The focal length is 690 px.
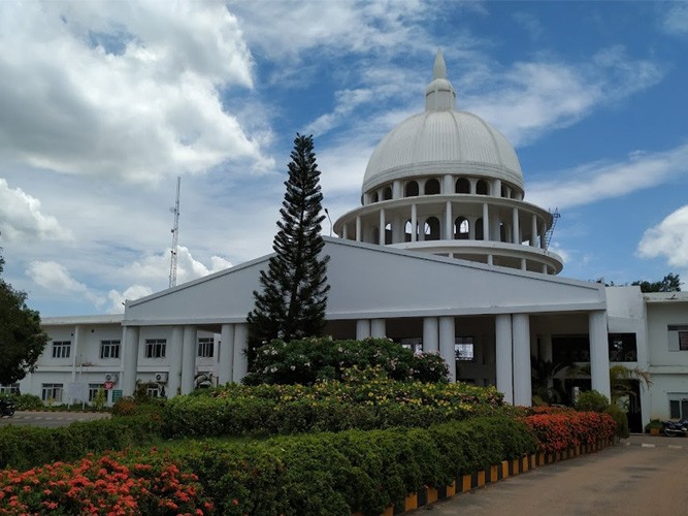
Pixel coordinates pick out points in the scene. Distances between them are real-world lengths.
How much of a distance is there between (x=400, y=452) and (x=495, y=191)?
970 inches

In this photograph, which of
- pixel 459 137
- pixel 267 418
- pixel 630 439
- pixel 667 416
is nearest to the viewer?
pixel 267 418

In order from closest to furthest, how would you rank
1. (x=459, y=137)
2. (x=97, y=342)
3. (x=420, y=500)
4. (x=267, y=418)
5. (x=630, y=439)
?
(x=420, y=500) → (x=267, y=418) → (x=630, y=439) → (x=459, y=137) → (x=97, y=342)

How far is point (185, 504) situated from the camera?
5149 mm

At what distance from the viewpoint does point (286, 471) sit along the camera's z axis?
20.1 feet

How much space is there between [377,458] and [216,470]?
7.39 feet

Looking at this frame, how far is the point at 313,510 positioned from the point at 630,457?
10.8m

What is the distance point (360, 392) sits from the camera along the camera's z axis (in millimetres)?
13603

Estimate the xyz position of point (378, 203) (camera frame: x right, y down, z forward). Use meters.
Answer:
(1.49, -2.37, 30.46)

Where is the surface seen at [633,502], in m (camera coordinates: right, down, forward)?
(3.65, 3.07, 8.82)

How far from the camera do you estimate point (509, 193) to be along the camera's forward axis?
106 ft

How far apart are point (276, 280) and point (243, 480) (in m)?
18.8

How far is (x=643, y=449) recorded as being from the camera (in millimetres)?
17340

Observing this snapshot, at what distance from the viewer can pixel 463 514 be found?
7.70m

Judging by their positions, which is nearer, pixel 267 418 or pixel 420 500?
pixel 420 500

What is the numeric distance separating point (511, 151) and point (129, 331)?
19.3 meters

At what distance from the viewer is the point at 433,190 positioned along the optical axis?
31.5 m

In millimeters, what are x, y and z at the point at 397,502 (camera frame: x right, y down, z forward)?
(575, 2615, 7459)

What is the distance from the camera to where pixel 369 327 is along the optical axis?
24570 millimetres

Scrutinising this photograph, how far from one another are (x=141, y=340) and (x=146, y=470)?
114 ft

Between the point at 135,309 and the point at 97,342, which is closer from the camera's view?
the point at 135,309

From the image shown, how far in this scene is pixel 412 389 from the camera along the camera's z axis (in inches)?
546

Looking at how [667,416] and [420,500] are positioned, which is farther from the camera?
[667,416]
